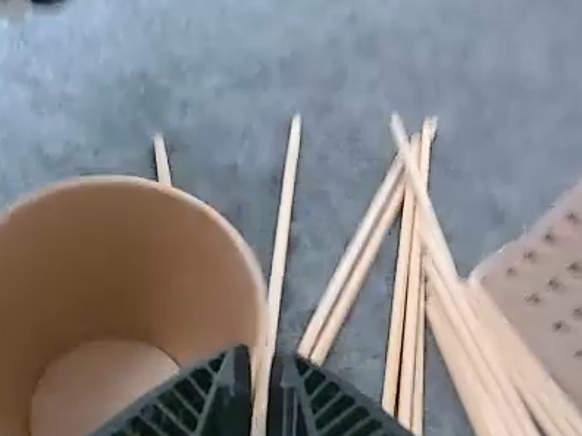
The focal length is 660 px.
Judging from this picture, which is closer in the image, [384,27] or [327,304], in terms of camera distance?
[327,304]

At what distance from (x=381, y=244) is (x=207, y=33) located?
15.2 centimetres

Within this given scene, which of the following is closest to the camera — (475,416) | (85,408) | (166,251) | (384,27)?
(166,251)

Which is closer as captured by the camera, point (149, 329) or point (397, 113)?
point (149, 329)

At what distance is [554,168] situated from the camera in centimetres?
37.5

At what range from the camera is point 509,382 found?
0.947 feet

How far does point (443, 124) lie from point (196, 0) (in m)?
0.154

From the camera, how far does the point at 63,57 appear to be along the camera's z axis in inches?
13.29

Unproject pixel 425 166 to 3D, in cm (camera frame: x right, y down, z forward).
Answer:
(7.1, -2.7, 34.8)

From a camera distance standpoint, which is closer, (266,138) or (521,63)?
(266,138)

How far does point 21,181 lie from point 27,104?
0.141 feet

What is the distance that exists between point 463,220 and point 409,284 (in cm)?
5.4

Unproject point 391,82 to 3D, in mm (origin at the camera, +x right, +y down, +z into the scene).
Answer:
(57, -77, 381)

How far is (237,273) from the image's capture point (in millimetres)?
179

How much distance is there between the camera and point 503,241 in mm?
339

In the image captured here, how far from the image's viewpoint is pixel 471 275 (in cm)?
32.3

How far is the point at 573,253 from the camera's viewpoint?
0.844 feet

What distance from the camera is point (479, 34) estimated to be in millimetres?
422

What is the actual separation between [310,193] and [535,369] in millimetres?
134

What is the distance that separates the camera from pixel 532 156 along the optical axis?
375 mm

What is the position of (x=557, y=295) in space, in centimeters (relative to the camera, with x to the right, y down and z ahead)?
(11.1, 3.3, 27.4)

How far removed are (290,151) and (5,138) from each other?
13.2cm

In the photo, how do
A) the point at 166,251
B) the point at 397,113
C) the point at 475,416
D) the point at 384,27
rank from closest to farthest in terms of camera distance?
the point at 166,251 → the point at 475,416 → the point at 397,113 → the point at 384,27
